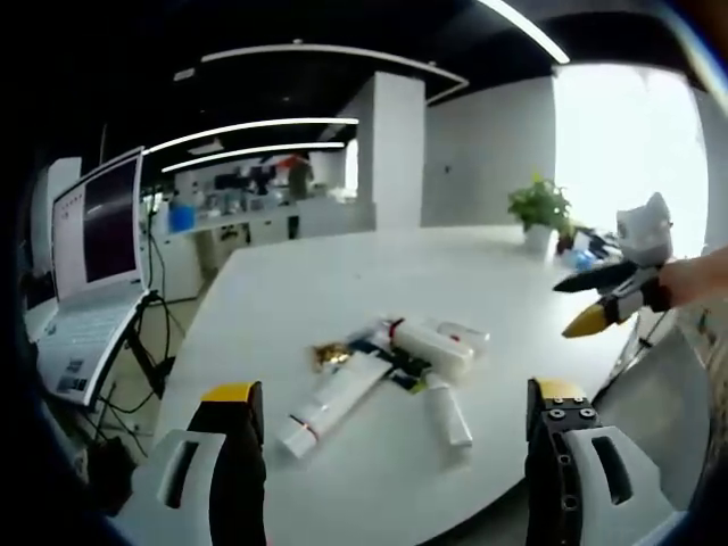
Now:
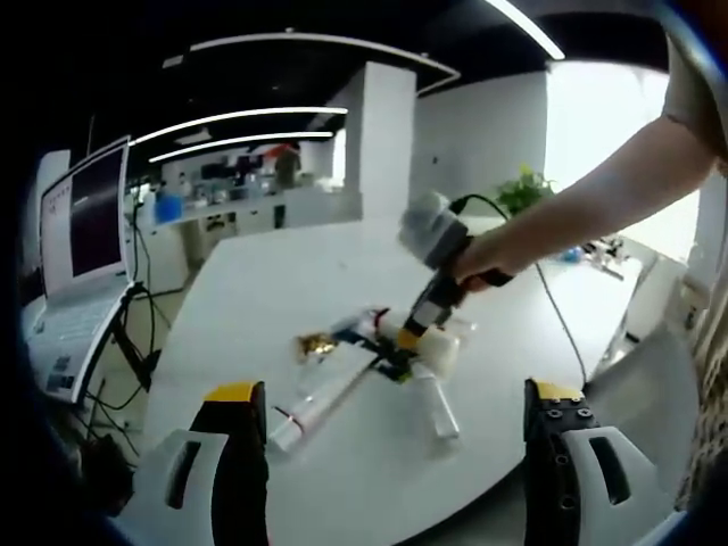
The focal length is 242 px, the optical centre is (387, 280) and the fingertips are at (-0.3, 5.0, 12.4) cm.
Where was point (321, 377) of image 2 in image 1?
[336, 386]
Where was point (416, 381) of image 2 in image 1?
[430, 391]
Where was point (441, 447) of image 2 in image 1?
[455, 455]
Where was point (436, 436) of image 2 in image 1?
[449, 444]
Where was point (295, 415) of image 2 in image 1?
[309, 423]
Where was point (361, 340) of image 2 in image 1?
[376, 350]
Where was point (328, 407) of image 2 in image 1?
[342, 416]
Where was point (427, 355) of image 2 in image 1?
[440, 365]
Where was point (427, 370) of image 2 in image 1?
[440, 380]
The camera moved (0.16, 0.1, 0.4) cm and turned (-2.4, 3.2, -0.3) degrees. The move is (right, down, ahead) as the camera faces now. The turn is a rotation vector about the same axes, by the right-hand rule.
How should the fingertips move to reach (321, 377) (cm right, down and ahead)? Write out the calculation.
Same point in image 1: (336, 386)
Lens distortion: small
With the camera's turn undone = (336, 386) rotated by (2.4, -3.2, 0.3) degrees = (322, 375)
Disparity in y = 375 - 377 = -2 px, too small to triangulate
Depth by eye ≈ 26.7 cm
Right of the camera ≈ -7.9 cm
Down from the camera ≈ 11.7 cm
Offset = (right, down, depth) - fingertips = (-7.9, 11.7, 26.7) - (-0.3, 5.0, 12.4) = (-7.6, 6.7, 14.3) cm
Is that point where the fingertips would close? no
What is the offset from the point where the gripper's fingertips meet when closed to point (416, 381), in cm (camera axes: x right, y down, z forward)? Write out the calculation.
Same point in image 1: (430, 391)
Lens distortion: small
With the camera's turn undone = (430, 391) rotated by (2.4, -3.2, 0.3) degrees = (415, 378)
Disparity in y = 378 - 381 = -3 px, too small to triangulate
Depth by eye ≈ 26.6 cm
Right of the camera ≈ 3.5 cm
Down from the camera ≈ 11.9 cm
Offset = (right, down, depth) - fingertips = (3.5, 11.9, 26.6) - (-0.3, 5.0, 12.4) = (3.8, 6.9, 14.2) cm
Is that point where the fingertips would close? no
